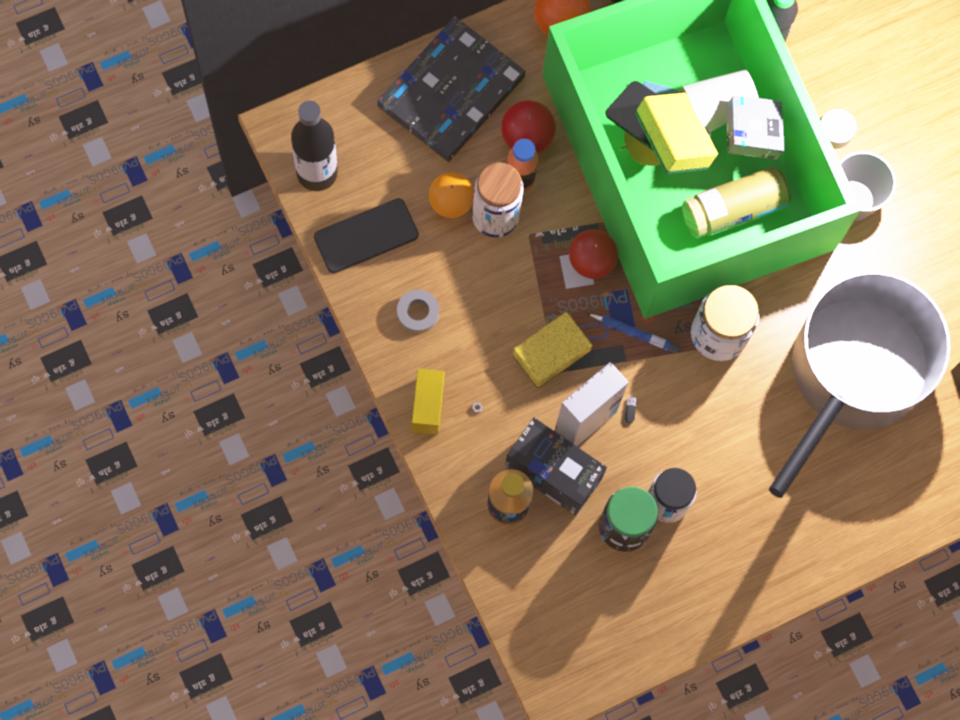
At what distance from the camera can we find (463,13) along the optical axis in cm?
340.9

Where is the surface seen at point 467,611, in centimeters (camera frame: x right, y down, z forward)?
(-2.1, 43.0, 350.8)

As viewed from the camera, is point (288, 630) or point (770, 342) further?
point (288, 630)

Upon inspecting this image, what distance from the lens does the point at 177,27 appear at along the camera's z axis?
3780mm

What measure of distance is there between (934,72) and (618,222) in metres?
0.56

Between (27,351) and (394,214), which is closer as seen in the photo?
(394,214)

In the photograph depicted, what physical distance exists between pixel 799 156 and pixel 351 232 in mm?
650

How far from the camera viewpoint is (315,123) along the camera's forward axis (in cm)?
276.6

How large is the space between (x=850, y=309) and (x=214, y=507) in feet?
3.94

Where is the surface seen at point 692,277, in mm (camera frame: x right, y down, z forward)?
(291, -113, 2812)

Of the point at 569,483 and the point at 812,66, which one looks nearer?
the point at 569,483

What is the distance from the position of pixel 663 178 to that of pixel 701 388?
0.32 metres

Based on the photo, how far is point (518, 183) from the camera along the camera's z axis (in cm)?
283.5

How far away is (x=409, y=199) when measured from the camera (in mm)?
2971

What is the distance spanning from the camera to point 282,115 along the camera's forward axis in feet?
9.84

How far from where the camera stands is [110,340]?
3617 mm

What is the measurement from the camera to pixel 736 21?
3002 millimetres
